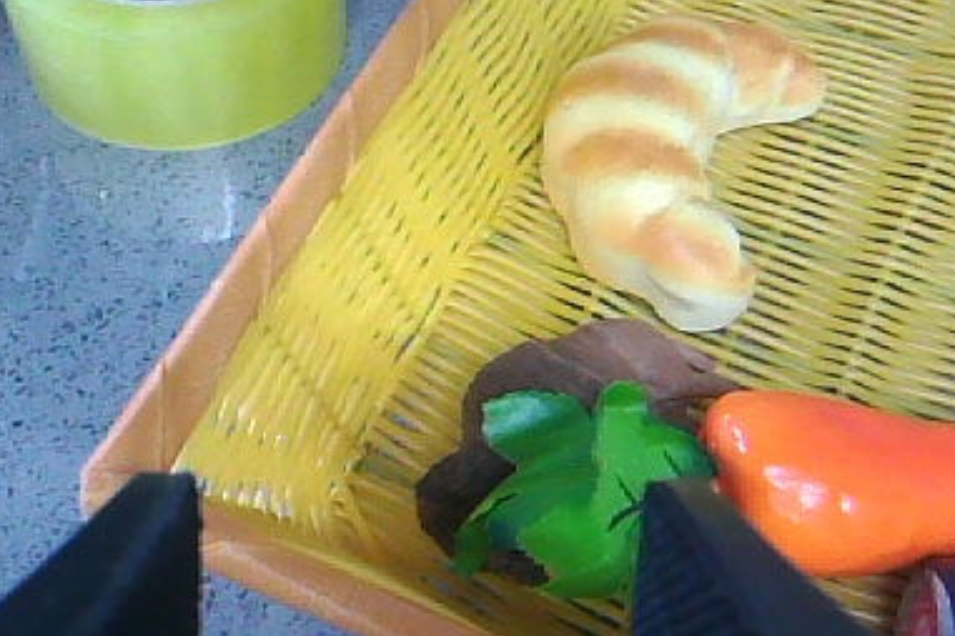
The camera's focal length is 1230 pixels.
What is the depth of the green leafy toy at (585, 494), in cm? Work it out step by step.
Real span ~ 4.6 cm
Edges: (564, 594), (609, 383)
Span in pixels = sqrt((609 - 564)**2 + (594 - 383)**2) = 216 px
Distance = focal length * real span / span in pixels = 1230 * 4.6 / 216 = 26.2 cm
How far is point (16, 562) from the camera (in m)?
0.309
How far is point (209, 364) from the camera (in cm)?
25.9
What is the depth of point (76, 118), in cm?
40.0
